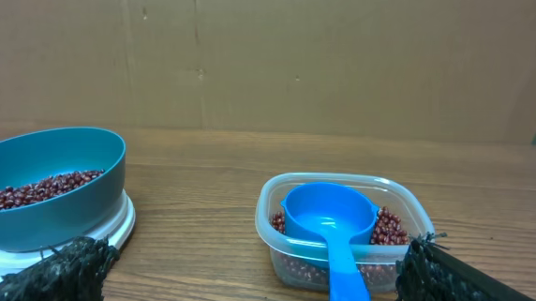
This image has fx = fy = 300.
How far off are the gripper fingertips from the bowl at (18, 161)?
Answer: approximately 38.6 cm
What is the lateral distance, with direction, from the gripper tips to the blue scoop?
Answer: right by 7.7 cm
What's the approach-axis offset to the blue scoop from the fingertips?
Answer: approximately 19.7 cm
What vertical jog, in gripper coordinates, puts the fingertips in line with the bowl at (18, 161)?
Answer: down by 9.7 cm
